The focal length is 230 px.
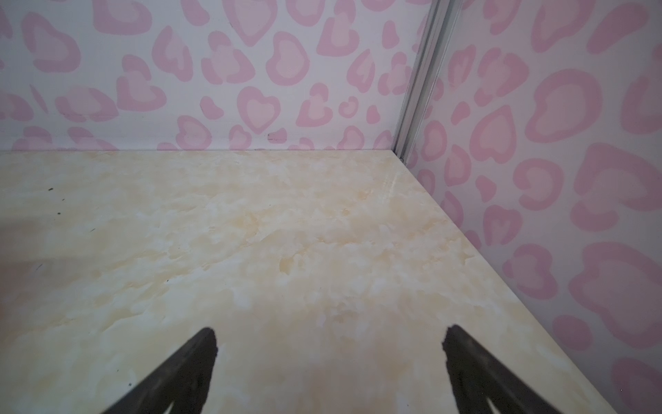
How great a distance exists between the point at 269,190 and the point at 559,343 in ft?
1.309

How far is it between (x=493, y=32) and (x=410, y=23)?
0.421 ft

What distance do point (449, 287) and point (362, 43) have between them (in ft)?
1.218

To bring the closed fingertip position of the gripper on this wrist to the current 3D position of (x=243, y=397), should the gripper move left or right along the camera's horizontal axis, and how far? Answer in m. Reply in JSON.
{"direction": "left", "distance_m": 0.058}

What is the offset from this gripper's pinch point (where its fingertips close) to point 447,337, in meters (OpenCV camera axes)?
(0.048, -0.002, -0.004)

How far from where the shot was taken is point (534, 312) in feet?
0.963

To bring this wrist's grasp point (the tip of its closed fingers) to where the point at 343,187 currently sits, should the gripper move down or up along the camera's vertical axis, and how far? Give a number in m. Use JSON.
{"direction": "up", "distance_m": 0.079}

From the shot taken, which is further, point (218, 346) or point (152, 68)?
point (152, 68)

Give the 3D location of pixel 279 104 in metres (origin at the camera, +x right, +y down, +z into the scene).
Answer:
(-0.088, -0.172, 0.416)

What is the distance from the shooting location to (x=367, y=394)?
17.1 centimetres

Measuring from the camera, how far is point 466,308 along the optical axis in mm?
233

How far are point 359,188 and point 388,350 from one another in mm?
222

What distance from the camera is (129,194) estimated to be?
0.970ft

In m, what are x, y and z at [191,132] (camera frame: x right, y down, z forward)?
(-0.242, -0.122, 0.409)

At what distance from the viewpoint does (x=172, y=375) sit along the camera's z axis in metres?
0.070

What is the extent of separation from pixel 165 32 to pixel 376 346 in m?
0.451

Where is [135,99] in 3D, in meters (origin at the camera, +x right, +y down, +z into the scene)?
(-0.302, -0.157, 0.362)

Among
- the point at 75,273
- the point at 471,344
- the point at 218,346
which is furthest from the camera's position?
the point at 75,273

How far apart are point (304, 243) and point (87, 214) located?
249mm

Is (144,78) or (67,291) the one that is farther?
(144,78)

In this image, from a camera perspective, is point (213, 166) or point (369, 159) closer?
point (213, 166)

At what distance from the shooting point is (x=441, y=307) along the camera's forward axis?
231 mm

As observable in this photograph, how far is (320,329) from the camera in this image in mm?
201

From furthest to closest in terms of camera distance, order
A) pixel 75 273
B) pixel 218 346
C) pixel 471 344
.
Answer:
pixel 75 273, pixel 218 346, pixel 471 344

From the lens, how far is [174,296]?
20.7 centimetres

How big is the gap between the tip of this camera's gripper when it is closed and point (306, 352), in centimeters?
11.1

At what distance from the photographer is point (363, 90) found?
43.4 cm
